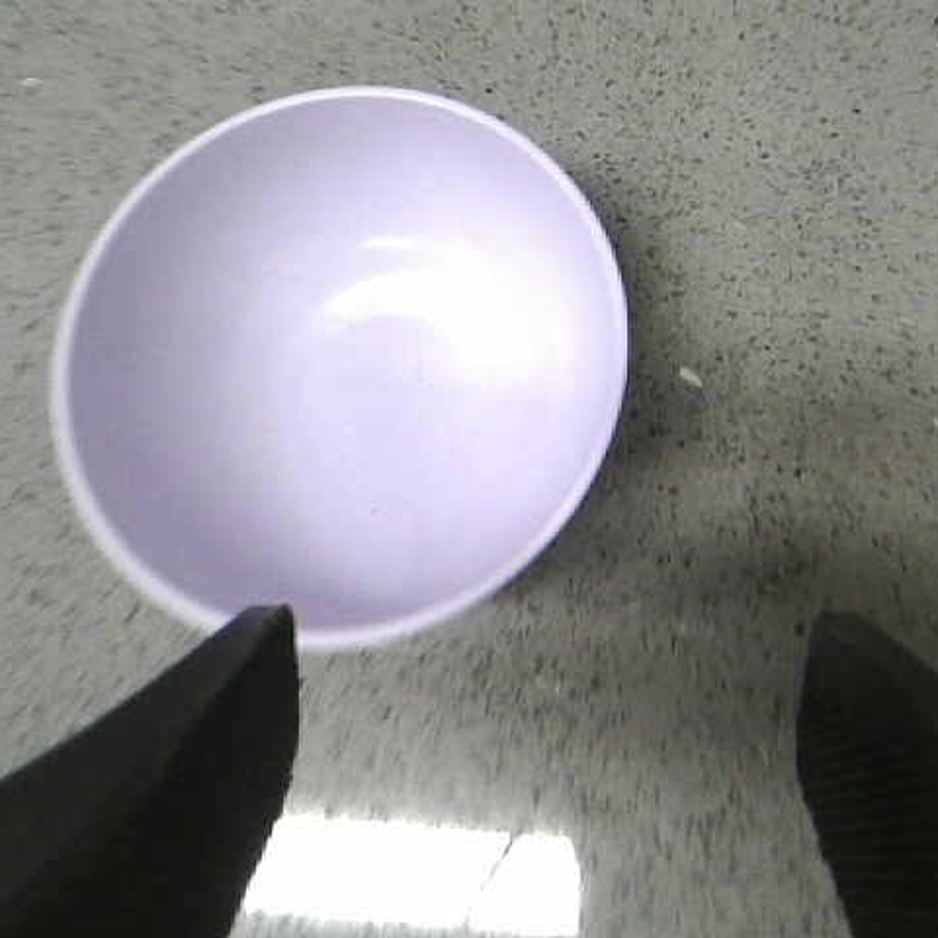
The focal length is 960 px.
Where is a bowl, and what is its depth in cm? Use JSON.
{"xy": [339, 370], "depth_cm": 27.9}
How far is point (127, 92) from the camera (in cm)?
31.9
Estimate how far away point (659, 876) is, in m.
0.248
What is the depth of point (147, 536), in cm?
22.6
